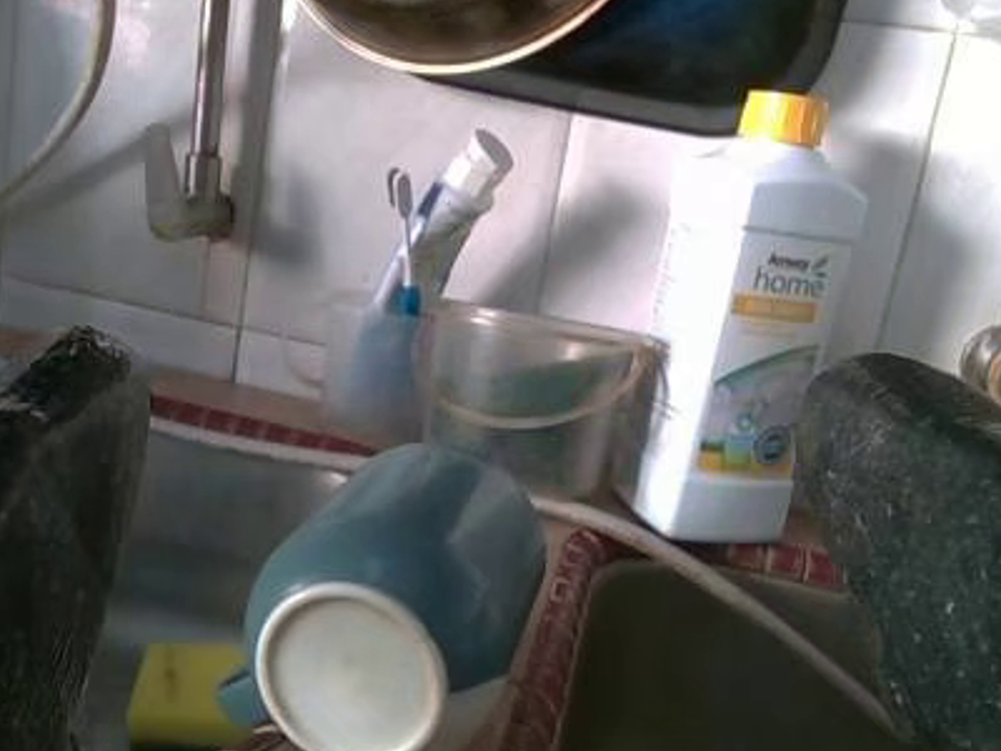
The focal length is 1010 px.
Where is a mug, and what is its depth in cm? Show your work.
Pixel: (386, 617)
Opposite edges: (266, 564), (514, 651)
Size in pixels = sqrt((514 - 266)^2 + (651 - 564)^2) = 263 px
Actual size: about 7.7 cm
Depth = focal length * actual size / size in pixels = 1010 * 7.7 / 263 = 29.6 cm
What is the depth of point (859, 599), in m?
0.09
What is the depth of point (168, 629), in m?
0.61
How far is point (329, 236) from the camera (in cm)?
63.8
